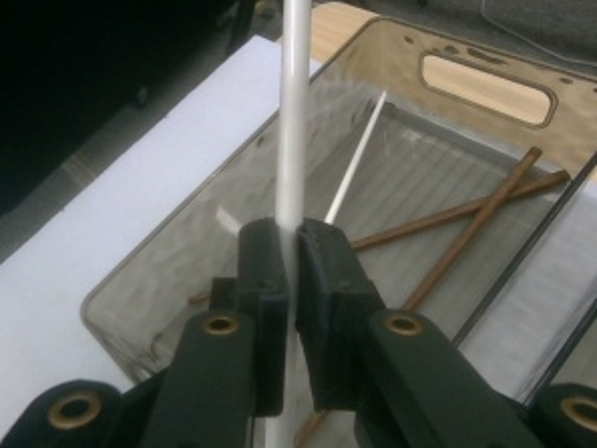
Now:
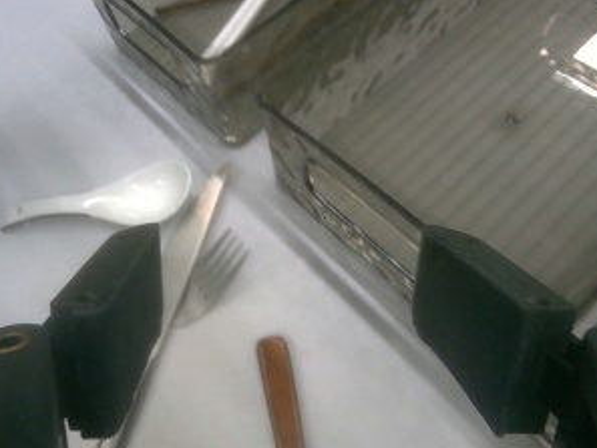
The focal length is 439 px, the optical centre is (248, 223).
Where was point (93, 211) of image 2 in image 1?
out of view
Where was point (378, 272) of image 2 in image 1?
out of view
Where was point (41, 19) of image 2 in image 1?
[61, 307]
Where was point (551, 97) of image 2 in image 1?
out of view
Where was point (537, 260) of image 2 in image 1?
out of view
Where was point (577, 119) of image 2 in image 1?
out of view
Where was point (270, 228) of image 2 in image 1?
out of view
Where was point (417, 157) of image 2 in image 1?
out of view
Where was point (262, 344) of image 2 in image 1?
out of view
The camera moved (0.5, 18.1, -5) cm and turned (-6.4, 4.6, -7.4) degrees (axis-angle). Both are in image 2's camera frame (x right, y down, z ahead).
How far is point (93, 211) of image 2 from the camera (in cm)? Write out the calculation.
In image 1: out of view, so can't triangulate
Depth ≈ 26.6 cm
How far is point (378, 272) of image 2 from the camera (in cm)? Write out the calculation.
In image 1: out of view, so can't triangulate
Depth ≈ 22.8 cm
